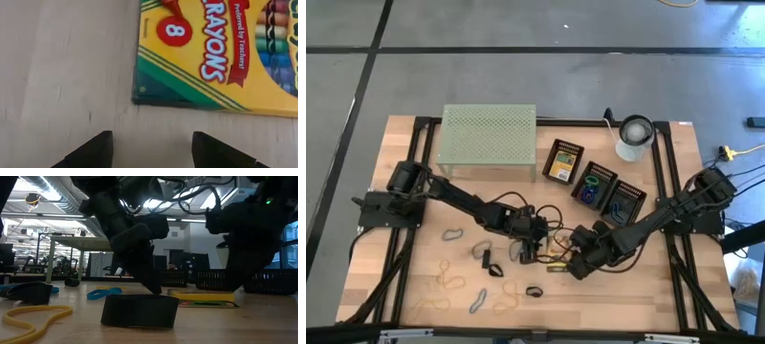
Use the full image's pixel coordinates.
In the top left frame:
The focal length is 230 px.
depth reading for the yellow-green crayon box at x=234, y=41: 114 mm
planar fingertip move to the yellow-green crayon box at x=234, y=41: 42 mm to the right and 46 mm up
